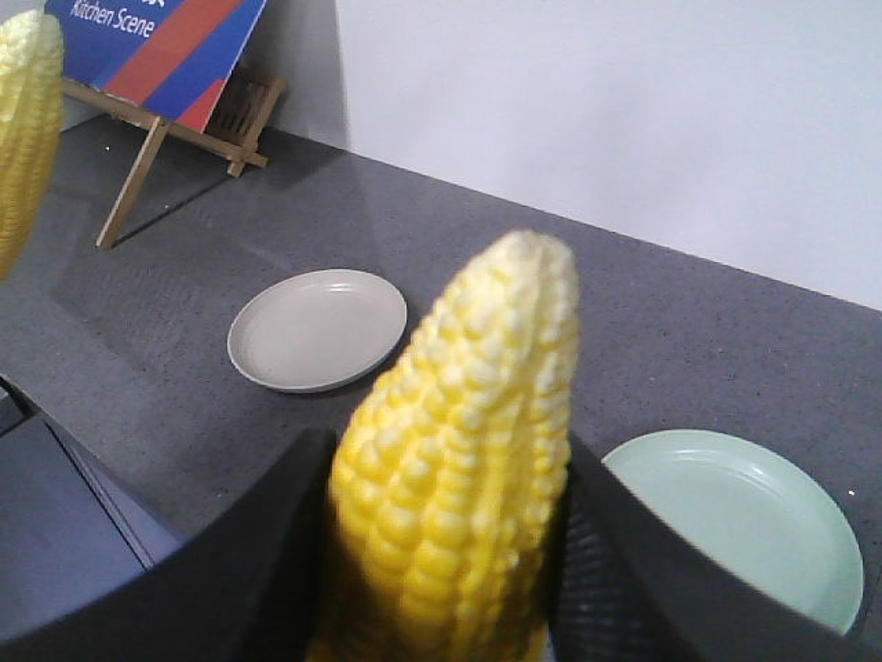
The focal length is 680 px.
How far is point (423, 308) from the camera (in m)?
0.816
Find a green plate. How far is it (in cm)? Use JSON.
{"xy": [744, 524], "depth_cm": 55.2}
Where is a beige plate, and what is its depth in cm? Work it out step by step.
Pixel: (317, 328)
Opposite edges: (231, 360), (406, 302)
Apparent span = sqrt((406 - 231)^2 + (360 - 302)^2) = 184 px
Physical span ≈ 20.7 cm
Depth = focal length * physical span / apparent span = 680 * 20.7 / 184 = 76.5 cm
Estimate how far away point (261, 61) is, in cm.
120.5
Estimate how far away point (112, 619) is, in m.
0.063
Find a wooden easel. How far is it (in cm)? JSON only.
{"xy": [135, 182], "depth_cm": 99.1}
